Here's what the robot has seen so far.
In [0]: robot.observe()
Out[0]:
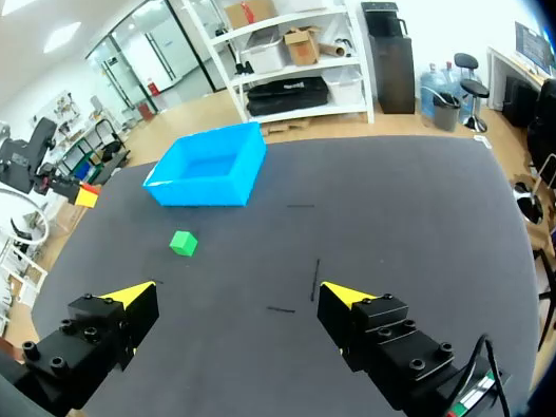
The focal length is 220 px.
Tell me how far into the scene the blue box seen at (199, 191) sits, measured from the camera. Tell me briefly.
Estimated at 378 mm.
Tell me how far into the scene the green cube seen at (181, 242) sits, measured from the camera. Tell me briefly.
The camera is 334 mm from the green cube seen at (181, 242).
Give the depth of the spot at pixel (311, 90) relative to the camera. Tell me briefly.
1664 mm from the camera.
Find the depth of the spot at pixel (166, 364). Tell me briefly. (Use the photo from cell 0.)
Close to 226 mm.
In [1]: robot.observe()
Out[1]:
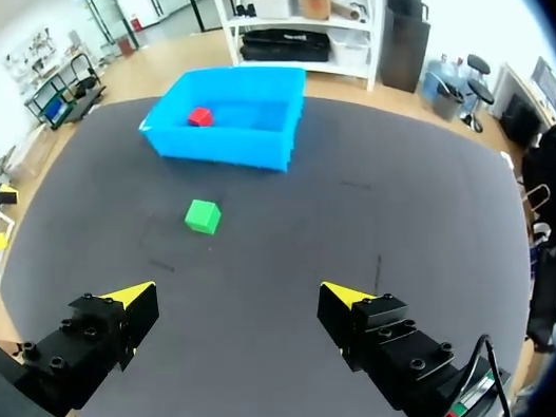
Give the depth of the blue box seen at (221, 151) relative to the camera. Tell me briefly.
Estimated at 289 mm.
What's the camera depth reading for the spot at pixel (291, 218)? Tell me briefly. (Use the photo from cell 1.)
Roughly 269 mm.
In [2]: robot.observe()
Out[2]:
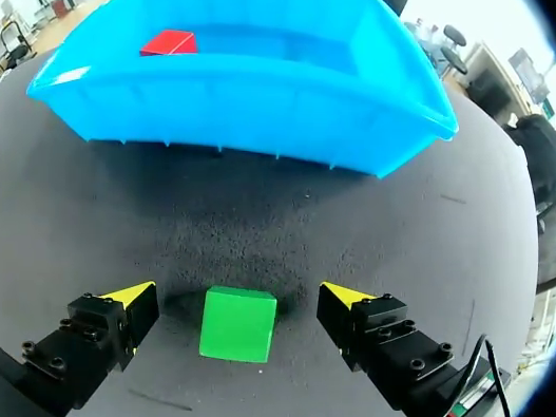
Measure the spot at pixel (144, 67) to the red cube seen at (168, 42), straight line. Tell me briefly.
I get 85 mm.
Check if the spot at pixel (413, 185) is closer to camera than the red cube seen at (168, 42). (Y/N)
N
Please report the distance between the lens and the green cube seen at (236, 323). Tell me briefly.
Close to 82 mm.
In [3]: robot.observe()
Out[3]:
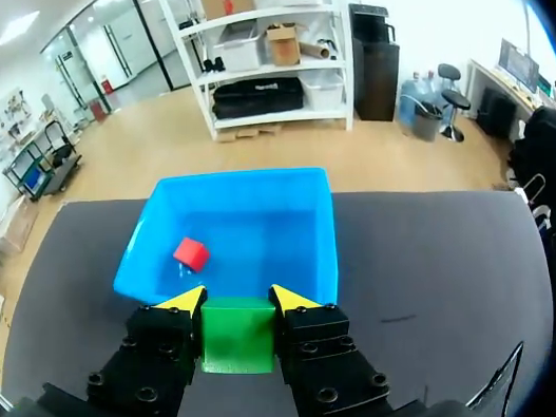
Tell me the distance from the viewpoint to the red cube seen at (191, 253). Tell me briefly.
The depth is 249 mm.
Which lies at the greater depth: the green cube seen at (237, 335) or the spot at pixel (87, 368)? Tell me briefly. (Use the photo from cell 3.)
The farther one is the spot at pixel (87, 368).
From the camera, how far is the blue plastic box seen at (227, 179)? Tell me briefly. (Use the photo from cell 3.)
Roughly 271 mm from the viewpoint.
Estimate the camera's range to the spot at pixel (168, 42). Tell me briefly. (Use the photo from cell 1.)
Its depth is about 2482 mm.
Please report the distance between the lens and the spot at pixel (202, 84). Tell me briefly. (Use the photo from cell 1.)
The camera is 356 mm from the spot at pixel (202, 84).
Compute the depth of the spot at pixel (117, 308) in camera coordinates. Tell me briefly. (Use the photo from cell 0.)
That's 62 mm.
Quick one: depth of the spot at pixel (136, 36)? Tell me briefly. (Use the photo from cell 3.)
I'd say 2074 mm.
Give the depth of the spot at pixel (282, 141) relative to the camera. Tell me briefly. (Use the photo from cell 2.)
Its depth is about 117 mm.
